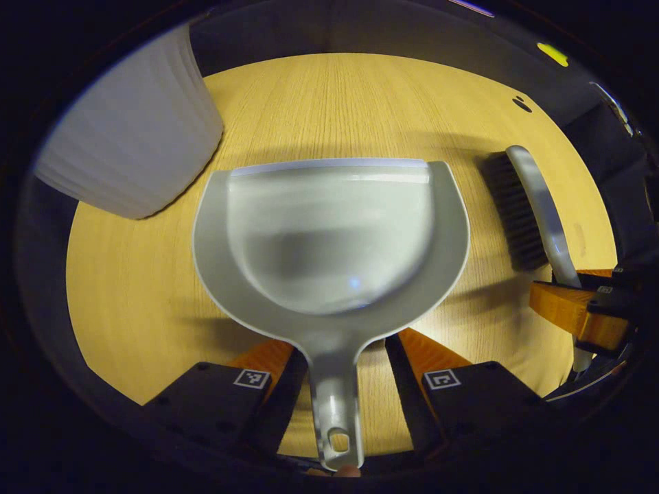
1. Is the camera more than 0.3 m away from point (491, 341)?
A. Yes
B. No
B. No
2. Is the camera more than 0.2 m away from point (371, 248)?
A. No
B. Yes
A. No
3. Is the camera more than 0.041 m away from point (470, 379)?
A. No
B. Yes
B. Yes
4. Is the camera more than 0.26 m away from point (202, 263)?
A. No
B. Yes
A. No
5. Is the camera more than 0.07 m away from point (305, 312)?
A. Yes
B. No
A. Yes
